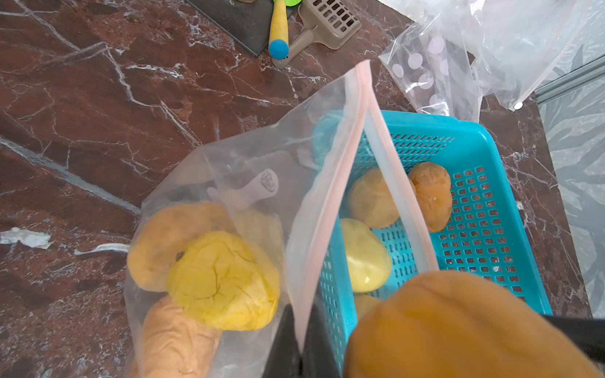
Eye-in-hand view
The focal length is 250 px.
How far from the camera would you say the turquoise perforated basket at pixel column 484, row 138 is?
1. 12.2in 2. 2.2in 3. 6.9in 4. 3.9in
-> 1
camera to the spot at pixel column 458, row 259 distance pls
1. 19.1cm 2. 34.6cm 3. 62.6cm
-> 2
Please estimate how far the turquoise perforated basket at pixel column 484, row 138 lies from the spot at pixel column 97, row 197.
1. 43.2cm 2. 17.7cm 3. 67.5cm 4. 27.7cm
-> 1
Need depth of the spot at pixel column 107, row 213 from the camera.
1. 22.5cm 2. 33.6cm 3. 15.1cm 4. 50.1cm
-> 1
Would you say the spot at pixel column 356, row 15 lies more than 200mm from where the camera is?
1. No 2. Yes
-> 2
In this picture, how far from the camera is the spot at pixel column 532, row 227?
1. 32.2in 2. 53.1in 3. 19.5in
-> 3
